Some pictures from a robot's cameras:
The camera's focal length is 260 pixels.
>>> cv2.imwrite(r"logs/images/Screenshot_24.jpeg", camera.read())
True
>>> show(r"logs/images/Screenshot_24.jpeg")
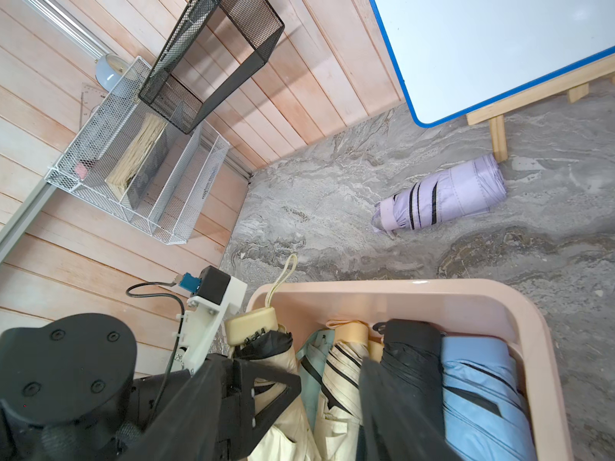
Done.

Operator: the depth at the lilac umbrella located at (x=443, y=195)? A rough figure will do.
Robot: Around 362 millimeters
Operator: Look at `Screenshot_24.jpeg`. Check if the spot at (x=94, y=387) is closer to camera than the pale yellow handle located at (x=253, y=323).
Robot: Yep
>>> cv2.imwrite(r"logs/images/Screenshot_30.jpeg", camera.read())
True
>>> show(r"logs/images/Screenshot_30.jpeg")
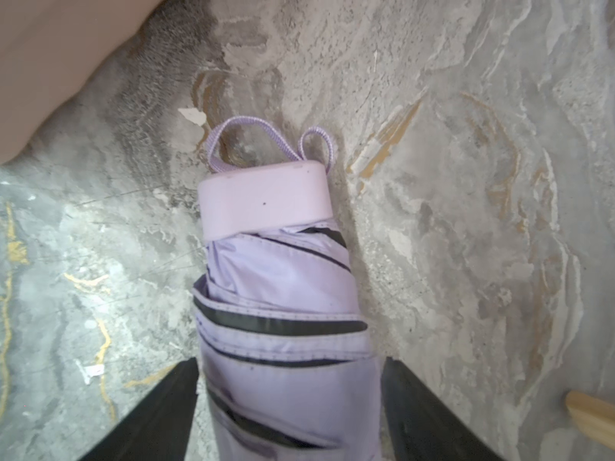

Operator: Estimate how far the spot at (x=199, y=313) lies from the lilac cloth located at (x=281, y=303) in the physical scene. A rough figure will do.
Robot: Around 32 millimeters
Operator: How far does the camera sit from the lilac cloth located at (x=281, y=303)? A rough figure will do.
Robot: Around 96 millimeters
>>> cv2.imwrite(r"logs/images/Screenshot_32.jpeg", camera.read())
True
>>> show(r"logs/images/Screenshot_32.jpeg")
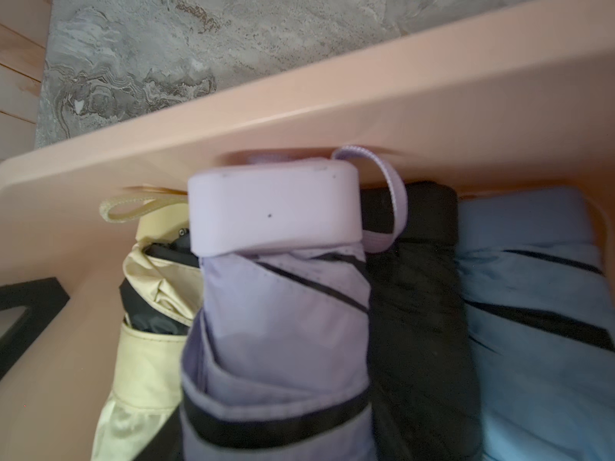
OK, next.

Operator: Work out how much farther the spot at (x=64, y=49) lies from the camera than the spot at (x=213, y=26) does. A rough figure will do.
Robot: Around 90 millimeters
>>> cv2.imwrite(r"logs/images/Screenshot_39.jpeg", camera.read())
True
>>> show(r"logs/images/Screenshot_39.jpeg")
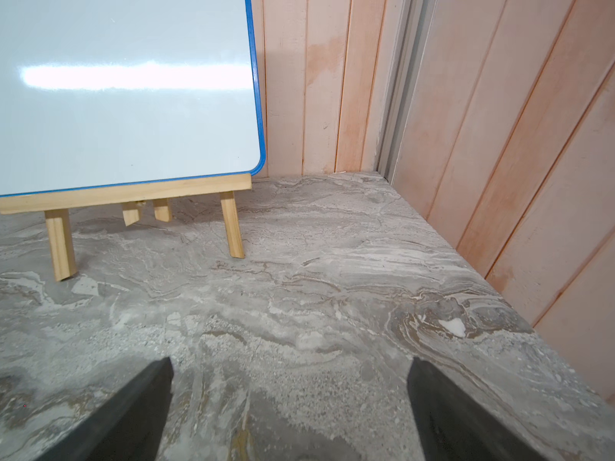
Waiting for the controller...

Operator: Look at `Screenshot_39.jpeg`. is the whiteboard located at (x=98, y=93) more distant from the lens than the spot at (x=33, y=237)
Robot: Nope
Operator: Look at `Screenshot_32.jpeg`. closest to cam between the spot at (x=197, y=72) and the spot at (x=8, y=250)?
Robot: The spot at (x=8, y=250)
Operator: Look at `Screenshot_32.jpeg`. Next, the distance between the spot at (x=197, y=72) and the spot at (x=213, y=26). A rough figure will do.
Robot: Around 46 millimeters
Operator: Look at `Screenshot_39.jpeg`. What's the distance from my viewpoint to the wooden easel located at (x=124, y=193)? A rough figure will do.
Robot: Around 232 millimeters
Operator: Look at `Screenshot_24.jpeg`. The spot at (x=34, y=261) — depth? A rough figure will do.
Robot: Around 522 millimeters
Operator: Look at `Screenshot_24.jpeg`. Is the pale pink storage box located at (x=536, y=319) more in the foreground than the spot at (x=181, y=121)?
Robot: Yep
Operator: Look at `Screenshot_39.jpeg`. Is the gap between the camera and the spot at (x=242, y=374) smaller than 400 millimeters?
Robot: Yep
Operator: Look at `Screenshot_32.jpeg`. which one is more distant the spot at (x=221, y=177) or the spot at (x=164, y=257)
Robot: The spot at (x=164, y=257)
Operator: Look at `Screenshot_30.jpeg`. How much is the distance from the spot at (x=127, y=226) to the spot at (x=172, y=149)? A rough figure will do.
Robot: Around 39 millimeters
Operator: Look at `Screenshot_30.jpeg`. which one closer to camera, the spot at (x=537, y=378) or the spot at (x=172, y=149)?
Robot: The spot at (x=172, y=149)
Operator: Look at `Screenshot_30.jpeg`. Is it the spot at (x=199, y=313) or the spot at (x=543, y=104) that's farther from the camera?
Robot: The spot at (x=543, y=104)
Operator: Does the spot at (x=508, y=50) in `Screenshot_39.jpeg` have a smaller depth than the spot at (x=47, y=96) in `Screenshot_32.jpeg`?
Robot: Yep
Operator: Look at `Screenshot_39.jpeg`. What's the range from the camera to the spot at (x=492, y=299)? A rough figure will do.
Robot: Around 276 millimeters
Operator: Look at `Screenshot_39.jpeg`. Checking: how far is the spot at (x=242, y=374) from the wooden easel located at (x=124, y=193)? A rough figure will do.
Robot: Around 186 millimeters
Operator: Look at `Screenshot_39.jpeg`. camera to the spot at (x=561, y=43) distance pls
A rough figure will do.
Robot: Around 240 millimeters
